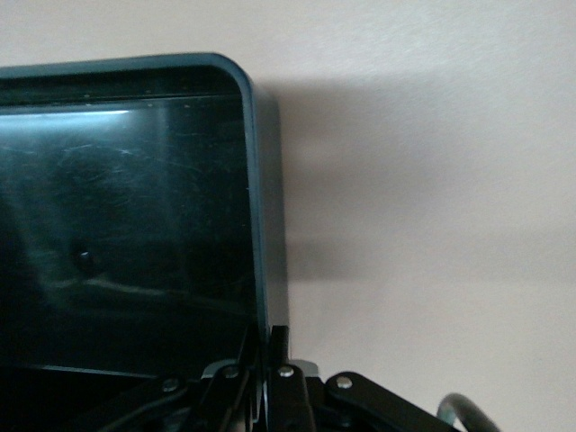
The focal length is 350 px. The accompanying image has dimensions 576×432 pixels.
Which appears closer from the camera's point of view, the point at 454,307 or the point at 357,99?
the point at 357,99

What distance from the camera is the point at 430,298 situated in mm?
242

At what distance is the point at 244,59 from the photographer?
206mm

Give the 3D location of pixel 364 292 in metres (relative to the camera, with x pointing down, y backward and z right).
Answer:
(0.053, -0.247, 0.053)

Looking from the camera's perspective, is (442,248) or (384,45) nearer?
(384,45)

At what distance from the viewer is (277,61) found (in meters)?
0.204

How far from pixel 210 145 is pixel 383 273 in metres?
0.144

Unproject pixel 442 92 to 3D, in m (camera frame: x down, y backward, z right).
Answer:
(-0.072, -0.198, 0.087)

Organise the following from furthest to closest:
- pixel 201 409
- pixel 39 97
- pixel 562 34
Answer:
pixel 39 97 → pixel 562 34 → pixel 201 409

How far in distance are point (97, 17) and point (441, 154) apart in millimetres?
223

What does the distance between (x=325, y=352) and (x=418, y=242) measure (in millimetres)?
112

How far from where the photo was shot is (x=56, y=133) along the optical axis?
233mm

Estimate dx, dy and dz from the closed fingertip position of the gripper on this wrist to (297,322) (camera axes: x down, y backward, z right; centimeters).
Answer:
(2.0, -9.8, 1.6)

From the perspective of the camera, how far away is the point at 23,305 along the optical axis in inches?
11.15

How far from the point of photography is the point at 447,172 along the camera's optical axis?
21.2 cm

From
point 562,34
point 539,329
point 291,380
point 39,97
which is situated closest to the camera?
point 291,380

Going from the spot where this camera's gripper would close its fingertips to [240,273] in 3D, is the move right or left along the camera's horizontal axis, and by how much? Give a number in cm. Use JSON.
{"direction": "left", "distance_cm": 2.4}

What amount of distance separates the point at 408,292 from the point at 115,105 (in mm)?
231

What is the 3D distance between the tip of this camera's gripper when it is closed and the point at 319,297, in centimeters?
9.5

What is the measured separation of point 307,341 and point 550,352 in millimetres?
172

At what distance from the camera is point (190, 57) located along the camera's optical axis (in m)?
0.114

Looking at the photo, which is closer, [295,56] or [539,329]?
[295,56]

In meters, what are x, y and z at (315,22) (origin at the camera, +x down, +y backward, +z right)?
(-0.109, -0.194, 0.014)

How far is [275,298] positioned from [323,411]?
0.205ft

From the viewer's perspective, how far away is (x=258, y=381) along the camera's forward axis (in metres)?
0.136

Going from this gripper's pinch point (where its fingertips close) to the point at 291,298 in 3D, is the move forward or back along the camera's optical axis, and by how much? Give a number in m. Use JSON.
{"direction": "forward", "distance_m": 0.092}

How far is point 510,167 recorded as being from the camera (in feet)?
0.678
